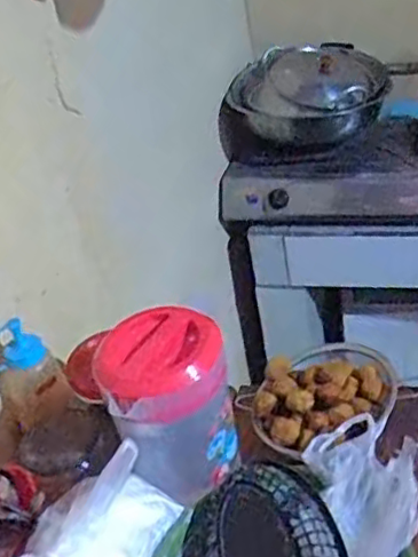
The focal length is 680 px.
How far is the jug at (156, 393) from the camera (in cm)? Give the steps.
Opposite edges: (183, 306), (183, 506)
True size ≈ 21.0 cm
Size in pixels = 506 - 306 = 200 px
Depth = focal length · true size / size in pixels = 680 · 21.0 / 200 = 71.4 cm
